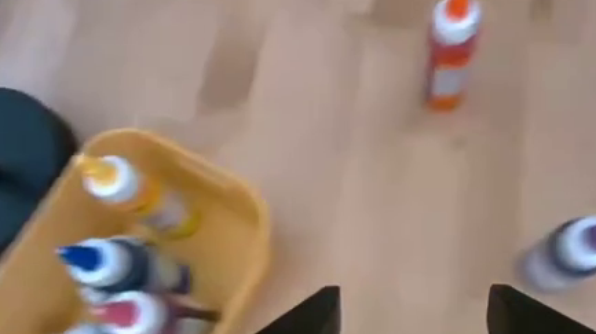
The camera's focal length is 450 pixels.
Prompt: A crop window starts centred on the image; to move it farther from the purple-capped bottle near (x=582, y=246), should it slide right or left?
Response: Left

Prompt: Of the gripper's left or right sides in the wrist camera view, which one lacks the purple-capped bottle near (x=582, y=246)?
Response: Left

